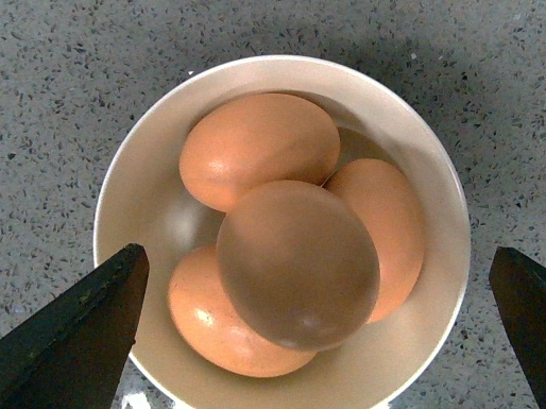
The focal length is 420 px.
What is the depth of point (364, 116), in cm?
14.9
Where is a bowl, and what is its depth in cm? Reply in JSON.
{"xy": [146, 206], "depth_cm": 15.2}
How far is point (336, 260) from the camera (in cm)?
9.8
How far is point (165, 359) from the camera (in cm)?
13.8
